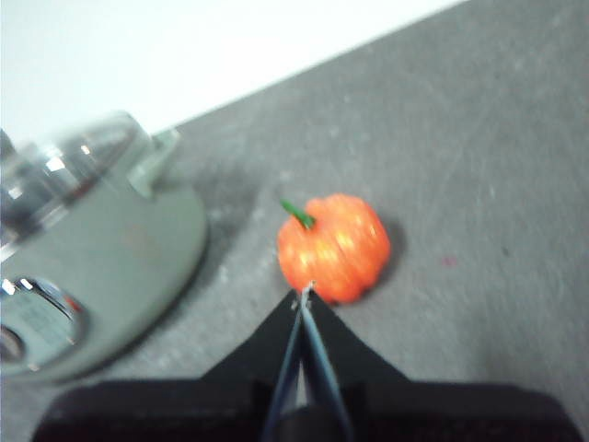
The forward distance from the fingertips along the approach axis to the pumpkin at x=334, y=246 is one hundred forty millimetres.
The pumpkin at x=334, y=246 is positioned to the gripper's right.
The approach depth from the fingertips to the pot at x=92, y=267 is about one hundred sixty-three millimetres.
Laterally, the pot at x=92, y=267 lies away from the gripper tips by one hundred fifty-six millimetres to the left.
